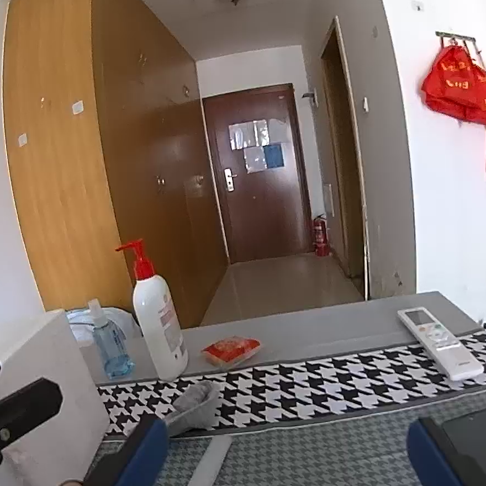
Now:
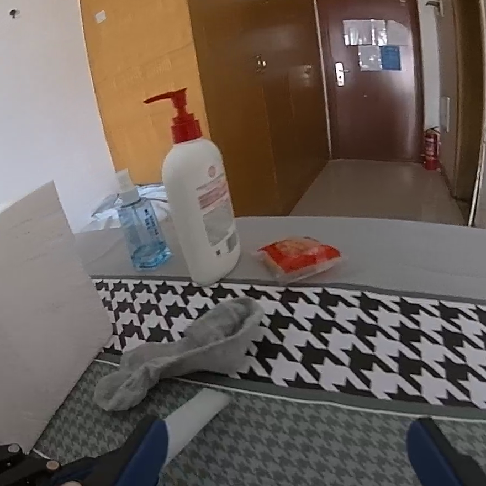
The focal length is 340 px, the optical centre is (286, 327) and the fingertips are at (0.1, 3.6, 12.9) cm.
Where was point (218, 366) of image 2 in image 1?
[200, 423]
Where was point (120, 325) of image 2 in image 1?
[113, 416]
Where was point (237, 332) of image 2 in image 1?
[207, 400]
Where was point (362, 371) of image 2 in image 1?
[290, 408]
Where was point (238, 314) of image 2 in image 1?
[203, 391]
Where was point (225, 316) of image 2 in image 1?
[195, 393]
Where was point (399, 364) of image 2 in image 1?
[312, 399]
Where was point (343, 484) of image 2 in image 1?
[296, 465]
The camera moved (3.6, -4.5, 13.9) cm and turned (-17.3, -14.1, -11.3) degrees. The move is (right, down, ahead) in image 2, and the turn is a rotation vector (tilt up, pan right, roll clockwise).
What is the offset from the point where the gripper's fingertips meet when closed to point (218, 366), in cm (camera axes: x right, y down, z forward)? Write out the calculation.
Match in image 1: (200, 423)
Lens distortion: too large to triangulate
Depth: about 23.2 cm
Right of the camera: about -4.7 cm
Down from the camera: about 2.8 cm
Offset = (right, down, depth) - fingertips = (-4.7, 2.8, 23.2) - (0.1, 3.6, 12.9) = (-4.8, -0.8, 10.3) cm
Is that point where the fingertips would close? no
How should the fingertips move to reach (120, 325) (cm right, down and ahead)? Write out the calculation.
Match in image 1: (113, 416)
Lens distortion: too large to triangulate
Depth: about 31.1 cm
Right of the camera: about -16.7 cm
Down from the camera: about -0.2 cm
Offset = (right, down, depth) - fingertips = (-16.7, -0.2, 31.1) - (0.1, 3.6, 12.9) = (-16.8, -3.8, 18.2) cm
Is that point where the fingertips would close? no
